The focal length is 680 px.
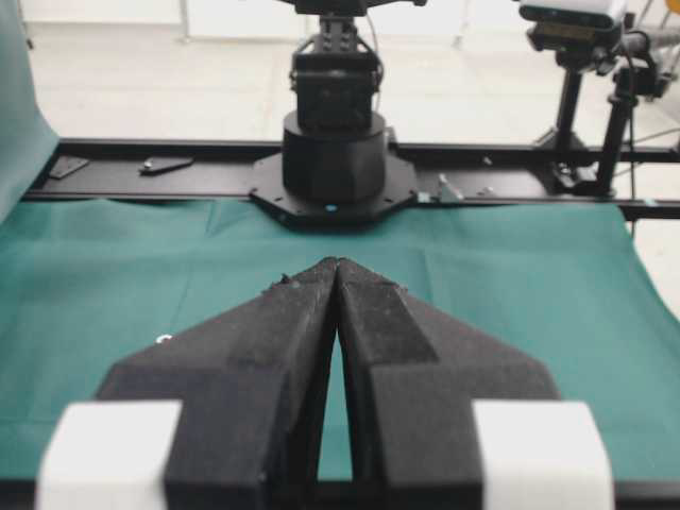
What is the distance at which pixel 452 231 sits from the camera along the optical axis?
0.657 metres

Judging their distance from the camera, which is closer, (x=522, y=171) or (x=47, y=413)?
(x=47, y=413)

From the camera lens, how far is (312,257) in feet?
2.019

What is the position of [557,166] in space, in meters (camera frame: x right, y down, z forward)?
(0.277, -0.102, 0.817)

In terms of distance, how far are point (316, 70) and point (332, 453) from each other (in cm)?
33.7

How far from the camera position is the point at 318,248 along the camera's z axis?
0.628 metres

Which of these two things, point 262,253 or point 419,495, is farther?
point 262,253

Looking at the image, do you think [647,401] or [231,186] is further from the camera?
[231,186]

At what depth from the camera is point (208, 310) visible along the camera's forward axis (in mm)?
545

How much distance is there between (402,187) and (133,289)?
29.6cm

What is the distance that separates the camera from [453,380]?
61 mm

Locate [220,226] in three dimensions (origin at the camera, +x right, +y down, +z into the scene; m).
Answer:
(-0.103, -0.023, 0.650)

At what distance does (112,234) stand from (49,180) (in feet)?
0.453

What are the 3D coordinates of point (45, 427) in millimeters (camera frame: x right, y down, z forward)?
(-183, 114, 435)

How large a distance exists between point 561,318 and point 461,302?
0.273 feet

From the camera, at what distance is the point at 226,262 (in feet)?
1.974

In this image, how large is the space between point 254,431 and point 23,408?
1.452 ft

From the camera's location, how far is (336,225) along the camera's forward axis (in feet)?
2.136

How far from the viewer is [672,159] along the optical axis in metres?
0.852

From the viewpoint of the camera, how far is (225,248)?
622 millimetres

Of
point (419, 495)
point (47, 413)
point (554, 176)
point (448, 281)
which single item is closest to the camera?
point (419, 495)

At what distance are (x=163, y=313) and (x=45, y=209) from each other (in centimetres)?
20.0

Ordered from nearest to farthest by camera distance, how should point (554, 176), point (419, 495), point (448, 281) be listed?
point (419, 495) → point (448, 281) → point (554, 176)
